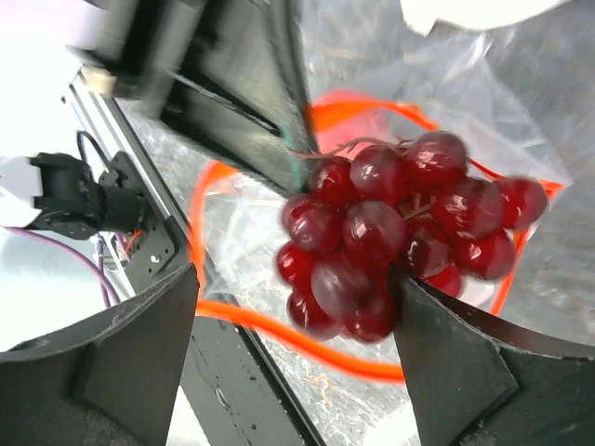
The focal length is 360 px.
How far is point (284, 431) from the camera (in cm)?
37.9
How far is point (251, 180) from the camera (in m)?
0.425
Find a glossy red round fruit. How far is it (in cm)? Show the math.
Position in the image: (523, 194)
Endpoints: (518, 177), (527, 227)
Apparent size = √((527 - 518)² + (227 - 177)²) = 51 px
Actual size ≈ 2.0 cm
Depth = focal length × actual size / apparent size = 360 × 2.0 / 51 = 14.1 cm
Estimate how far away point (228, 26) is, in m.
0.143
